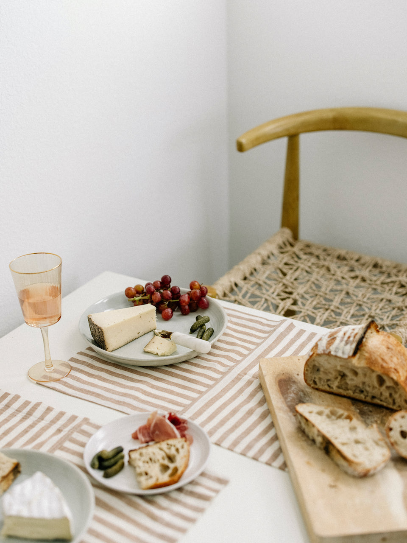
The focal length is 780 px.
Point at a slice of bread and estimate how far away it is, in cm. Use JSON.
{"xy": [344, 438], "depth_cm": 98.3}
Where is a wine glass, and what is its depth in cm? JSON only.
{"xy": [40, 304], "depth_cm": 112.4}
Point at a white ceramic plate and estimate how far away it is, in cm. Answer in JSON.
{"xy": [140, 343], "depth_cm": 124.2}
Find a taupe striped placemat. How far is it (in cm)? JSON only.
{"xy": [202, 384], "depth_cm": 115.1}
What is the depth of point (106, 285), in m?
1.472
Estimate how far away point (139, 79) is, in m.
1.661
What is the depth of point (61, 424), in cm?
107.5
